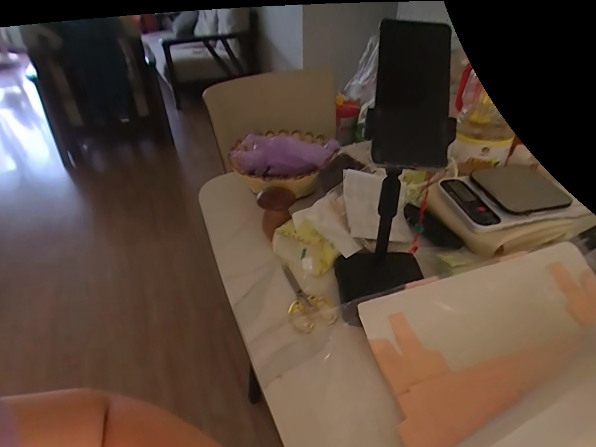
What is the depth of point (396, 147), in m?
0.398
